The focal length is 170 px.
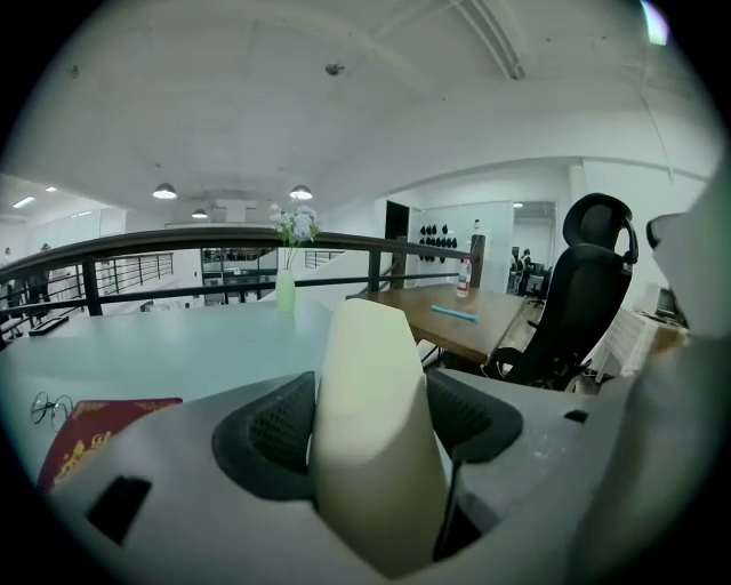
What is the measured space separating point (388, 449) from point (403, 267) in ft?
9.693

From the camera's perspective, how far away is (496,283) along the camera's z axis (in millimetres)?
3294

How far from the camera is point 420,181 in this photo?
7.493 feet

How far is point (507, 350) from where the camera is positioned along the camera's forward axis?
815mm

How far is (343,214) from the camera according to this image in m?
4.529

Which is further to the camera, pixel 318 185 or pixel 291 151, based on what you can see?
pixel 318 185

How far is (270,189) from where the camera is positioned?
4.162 m

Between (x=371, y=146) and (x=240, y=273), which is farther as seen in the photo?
(x=240, y=273)

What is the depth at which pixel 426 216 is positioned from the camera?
4.294 m

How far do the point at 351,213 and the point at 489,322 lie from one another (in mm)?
4381

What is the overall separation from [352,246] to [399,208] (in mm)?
3872

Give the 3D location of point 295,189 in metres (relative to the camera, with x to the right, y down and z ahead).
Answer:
(-1.553, -2.173, 3.223)

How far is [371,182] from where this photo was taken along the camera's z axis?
2.993m

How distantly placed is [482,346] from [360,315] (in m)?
0.390

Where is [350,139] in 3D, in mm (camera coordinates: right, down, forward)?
(-346, -2977, 2752)

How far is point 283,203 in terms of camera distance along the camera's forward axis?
16.409 ft

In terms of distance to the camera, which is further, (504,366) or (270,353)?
(504,366)
